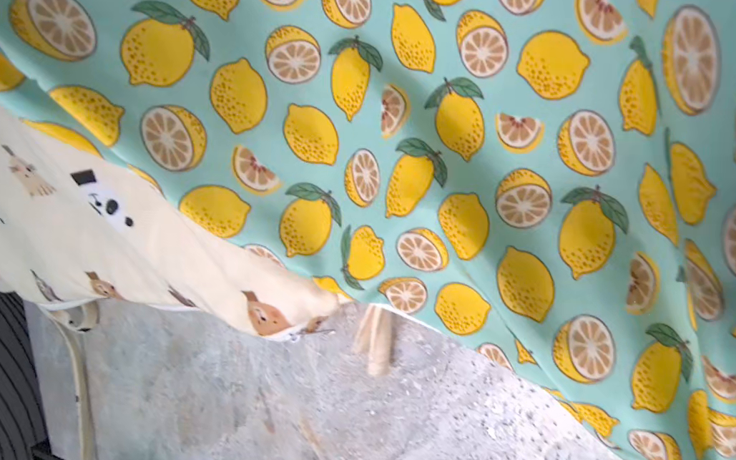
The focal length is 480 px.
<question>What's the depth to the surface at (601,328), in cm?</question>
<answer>I'd say 15.0 centimeters.</answer>
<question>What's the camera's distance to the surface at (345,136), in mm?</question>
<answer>Roughly 206 millimeters.</answer>
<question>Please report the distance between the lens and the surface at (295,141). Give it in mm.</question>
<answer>215 millimeters.</answer>
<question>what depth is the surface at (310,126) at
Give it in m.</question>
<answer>Approximately 0.213 meters.</answer>
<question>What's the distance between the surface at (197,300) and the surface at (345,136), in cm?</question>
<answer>They're about 13.0 centimeters apart.</answer>
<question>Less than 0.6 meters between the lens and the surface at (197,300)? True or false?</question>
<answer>true</answer>
